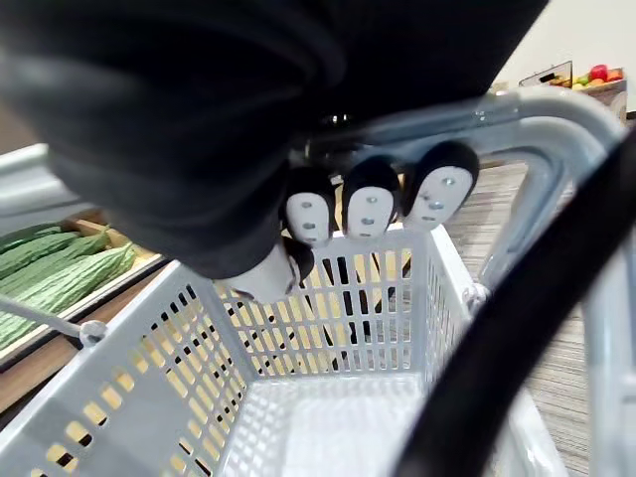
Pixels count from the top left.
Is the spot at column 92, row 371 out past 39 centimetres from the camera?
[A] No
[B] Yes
A
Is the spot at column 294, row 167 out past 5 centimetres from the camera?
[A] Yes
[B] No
A
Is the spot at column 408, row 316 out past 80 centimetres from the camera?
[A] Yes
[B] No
B
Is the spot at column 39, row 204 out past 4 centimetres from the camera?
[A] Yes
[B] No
A
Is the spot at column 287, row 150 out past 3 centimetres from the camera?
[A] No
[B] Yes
B
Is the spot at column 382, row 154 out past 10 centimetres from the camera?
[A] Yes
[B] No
B
